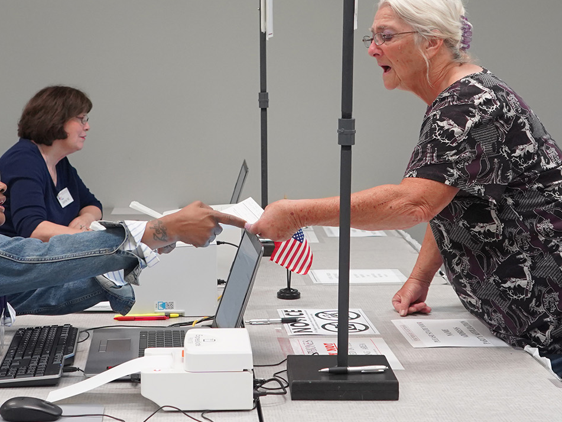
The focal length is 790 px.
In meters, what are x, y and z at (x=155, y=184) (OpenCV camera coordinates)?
(-0.65, -0.14, 4.06)

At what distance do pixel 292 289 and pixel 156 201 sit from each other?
179 centimetres

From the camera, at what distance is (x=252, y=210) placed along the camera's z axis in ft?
6.09

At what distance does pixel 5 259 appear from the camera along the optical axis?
1.58 m

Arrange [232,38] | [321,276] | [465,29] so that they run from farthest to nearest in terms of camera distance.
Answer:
[232,38] > [321,276] > [465,29]

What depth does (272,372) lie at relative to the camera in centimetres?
171

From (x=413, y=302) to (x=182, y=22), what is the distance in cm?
230

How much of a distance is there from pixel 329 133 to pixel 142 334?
2.38 metres

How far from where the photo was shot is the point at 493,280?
1806 mm

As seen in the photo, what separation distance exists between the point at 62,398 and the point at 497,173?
1.00 meters

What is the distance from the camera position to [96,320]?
2.12m

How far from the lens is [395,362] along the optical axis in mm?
1770

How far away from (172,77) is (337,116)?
864 millimetres

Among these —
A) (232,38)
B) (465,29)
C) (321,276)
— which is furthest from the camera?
(232,38)

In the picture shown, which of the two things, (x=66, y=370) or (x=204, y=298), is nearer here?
(x=66, y=370)

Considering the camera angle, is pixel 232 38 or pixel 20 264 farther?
pixel 232 38

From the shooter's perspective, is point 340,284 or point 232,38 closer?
point 340,284

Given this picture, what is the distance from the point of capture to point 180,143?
405cm

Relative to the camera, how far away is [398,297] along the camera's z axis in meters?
2.23

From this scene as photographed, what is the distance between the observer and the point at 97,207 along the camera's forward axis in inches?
132

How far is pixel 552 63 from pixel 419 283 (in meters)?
2.34

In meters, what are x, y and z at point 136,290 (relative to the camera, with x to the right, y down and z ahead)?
(-0.40, 0.22, 2.20)

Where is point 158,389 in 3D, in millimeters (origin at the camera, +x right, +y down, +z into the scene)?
(-230, 335, 1479)
